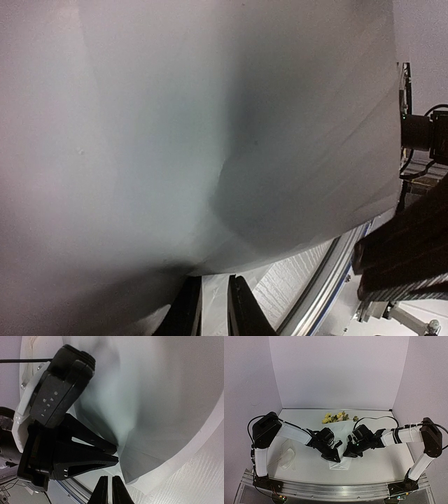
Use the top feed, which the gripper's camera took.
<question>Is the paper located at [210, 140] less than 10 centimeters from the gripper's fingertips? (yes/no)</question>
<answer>yes</answer>
